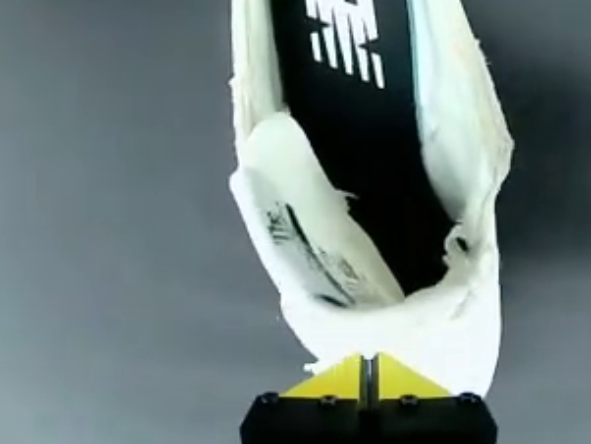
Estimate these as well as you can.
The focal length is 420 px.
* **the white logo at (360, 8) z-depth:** 16 centimetres
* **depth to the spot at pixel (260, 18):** 14 centimetres
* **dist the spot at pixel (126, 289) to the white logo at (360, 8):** 23 centimetres
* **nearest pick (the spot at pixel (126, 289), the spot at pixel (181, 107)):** The spot at pixel (181, 107)
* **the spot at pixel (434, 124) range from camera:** 16 centimetres
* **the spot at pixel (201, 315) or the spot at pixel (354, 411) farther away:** The spot at pixel (201, 315)
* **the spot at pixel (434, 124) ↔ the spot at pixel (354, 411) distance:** 12 centimetres
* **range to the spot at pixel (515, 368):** 23 centimetres
